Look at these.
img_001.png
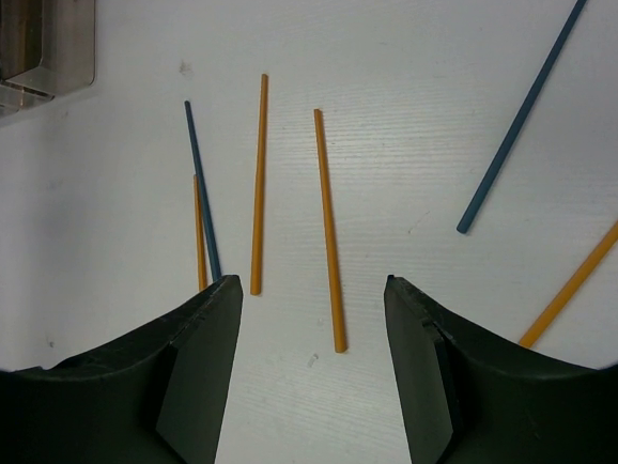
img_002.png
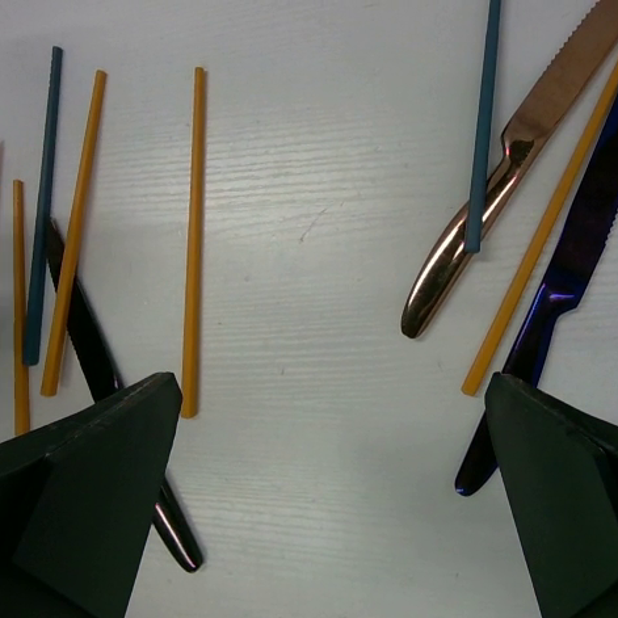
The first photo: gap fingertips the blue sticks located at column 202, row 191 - 26.0 cm
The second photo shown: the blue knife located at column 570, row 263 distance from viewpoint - 22.9 cm
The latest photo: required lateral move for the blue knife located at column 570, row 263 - Right
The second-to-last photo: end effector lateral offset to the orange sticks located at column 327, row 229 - Right: 1.2 cm
